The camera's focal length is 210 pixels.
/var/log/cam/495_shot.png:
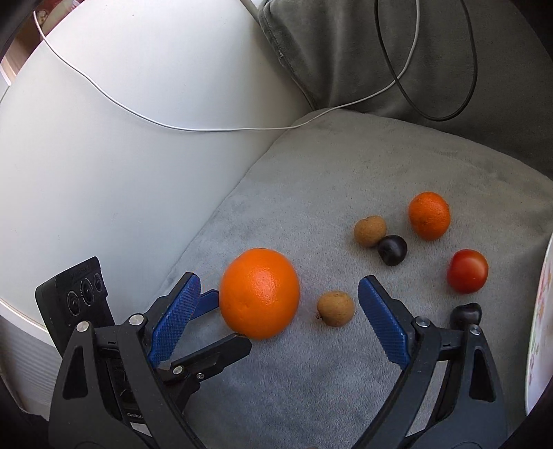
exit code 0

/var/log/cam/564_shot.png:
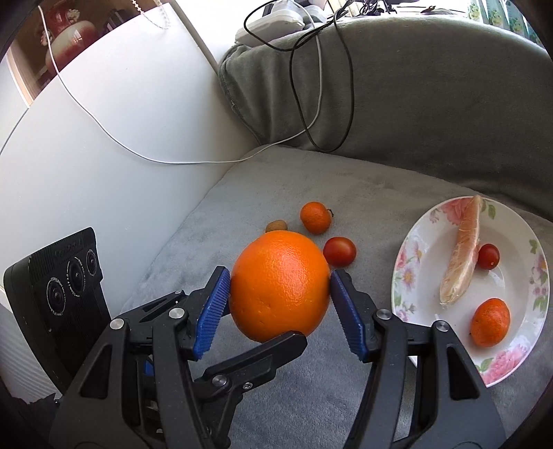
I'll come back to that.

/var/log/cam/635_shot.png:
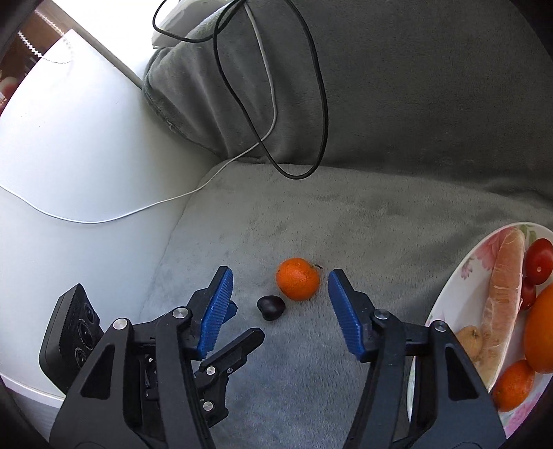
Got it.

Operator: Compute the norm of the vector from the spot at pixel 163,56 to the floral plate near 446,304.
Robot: 0.388 m.
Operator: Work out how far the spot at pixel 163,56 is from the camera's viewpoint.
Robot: 0.193 m.
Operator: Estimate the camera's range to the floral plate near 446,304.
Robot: 0.094 m.
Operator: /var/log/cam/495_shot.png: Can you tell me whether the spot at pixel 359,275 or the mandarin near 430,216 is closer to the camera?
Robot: The mandarin near 430,216.
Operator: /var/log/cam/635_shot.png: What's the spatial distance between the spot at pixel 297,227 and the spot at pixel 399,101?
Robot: 0.150 m.
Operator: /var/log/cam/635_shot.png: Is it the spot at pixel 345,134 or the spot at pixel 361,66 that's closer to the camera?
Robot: The spot at pixel 361,66.
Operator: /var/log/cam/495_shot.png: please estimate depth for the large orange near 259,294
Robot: 0.137 m.
